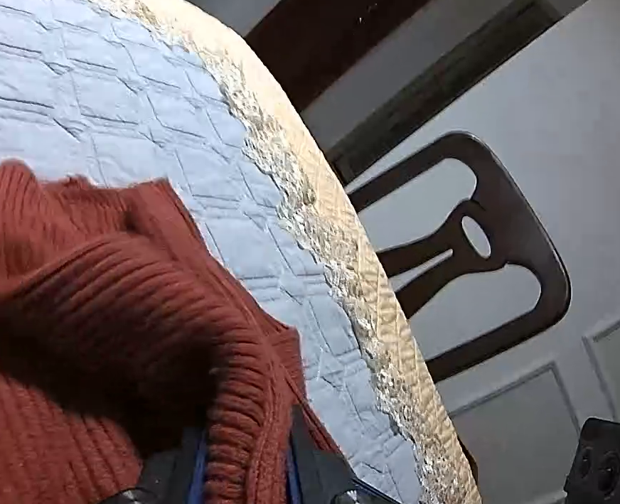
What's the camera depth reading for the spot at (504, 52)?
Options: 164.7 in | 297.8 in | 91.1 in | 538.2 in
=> 91.1 in
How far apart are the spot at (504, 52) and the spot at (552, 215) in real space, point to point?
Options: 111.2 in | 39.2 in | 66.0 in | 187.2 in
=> 66.0 in
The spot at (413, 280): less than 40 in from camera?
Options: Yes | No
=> Yes
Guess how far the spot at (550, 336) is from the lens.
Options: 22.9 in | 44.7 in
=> 44.7 in
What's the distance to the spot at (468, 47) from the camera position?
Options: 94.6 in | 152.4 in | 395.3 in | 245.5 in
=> 94.6 in
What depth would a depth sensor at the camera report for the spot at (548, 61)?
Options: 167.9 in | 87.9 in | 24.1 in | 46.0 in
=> 46.0 in
